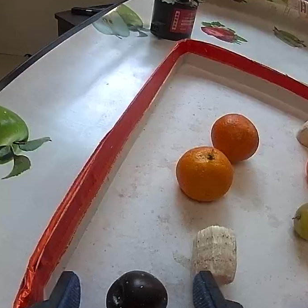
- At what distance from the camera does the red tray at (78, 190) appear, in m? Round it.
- around 0.13 metres
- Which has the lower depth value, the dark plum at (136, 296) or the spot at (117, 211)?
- the dark plum at (136, 296)
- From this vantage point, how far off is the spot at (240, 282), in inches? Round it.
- around 6 inches
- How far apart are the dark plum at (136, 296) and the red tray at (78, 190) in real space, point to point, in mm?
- around 59 millimetres
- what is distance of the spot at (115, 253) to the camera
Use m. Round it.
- around 0.14 metres
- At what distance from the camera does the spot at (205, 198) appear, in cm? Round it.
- around 17 centimetres
